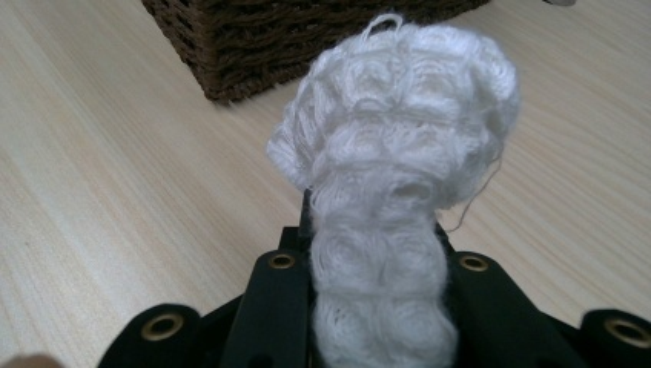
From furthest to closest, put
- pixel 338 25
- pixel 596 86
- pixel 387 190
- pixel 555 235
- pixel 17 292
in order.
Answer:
pixel 596 86 → pixel 338 25 → pixel 555 235 → pixel 17 292 → pixel 387 190

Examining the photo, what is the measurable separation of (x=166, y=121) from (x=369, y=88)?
141 mm

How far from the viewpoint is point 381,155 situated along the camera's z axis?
0.230 feet

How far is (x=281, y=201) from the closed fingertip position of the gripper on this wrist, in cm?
5.8

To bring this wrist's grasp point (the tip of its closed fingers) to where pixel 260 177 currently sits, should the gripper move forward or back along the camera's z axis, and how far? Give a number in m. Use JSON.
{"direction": "forward", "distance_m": 0.055}

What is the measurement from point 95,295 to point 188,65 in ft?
0.43

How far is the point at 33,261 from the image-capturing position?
0.440 feet

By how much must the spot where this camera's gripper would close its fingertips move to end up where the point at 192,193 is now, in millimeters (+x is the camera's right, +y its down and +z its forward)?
(-72, -2, 46)

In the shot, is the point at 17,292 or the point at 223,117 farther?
the point at 223,117

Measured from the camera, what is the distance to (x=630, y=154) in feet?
0.70

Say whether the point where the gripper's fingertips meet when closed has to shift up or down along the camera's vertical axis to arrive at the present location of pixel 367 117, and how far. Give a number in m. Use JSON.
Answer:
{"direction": "up", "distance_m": 0.021}

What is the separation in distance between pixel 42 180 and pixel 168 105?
0.07m

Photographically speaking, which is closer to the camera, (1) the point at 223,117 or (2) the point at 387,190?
(2) the point at 387,190

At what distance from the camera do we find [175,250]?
14.4cm

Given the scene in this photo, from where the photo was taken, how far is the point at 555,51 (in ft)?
0.85

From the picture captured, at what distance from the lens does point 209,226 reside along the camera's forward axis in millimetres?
152

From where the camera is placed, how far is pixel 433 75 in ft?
0.23

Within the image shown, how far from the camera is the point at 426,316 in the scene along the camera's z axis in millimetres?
63

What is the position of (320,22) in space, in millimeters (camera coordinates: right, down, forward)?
(-3, -90, 186)

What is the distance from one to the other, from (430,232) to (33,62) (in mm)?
232

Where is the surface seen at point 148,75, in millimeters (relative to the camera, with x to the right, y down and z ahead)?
(-102, -62, 191)

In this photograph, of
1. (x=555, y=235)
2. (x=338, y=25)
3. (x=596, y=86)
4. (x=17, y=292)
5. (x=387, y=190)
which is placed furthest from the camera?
(x=596, y=86)

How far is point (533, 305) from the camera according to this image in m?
0.06

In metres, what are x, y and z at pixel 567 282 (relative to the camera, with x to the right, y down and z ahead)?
(0.118, 0.048, 0.161)

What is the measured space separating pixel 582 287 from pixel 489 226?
51 millimetres

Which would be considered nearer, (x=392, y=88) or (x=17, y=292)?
(x=392, y=88)

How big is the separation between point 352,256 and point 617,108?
27.1 centimetres
